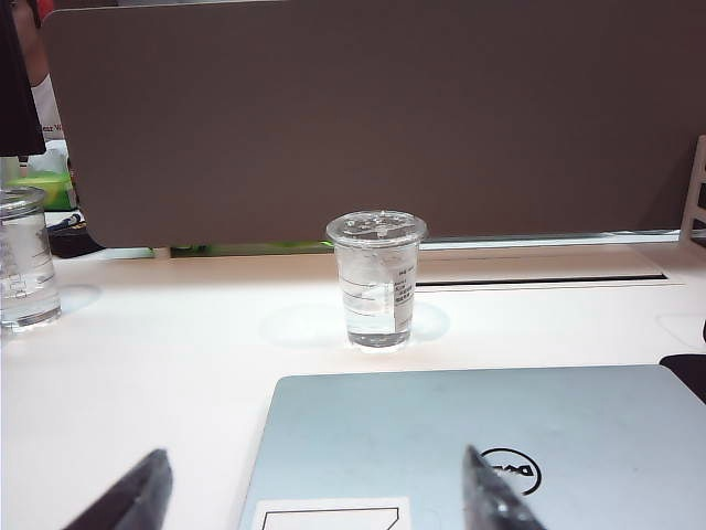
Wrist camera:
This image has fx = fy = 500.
**Question:** Sweeping a sheet leftward across the whole view, which ends up covered last: the laptop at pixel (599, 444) or the cup? Format: JSON
**Answer:** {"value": "the cup"}

**Question:** In standard image coordinates, is the x value of the laptop less than half the image width? Format: JSON
**Answer:** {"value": "no"}

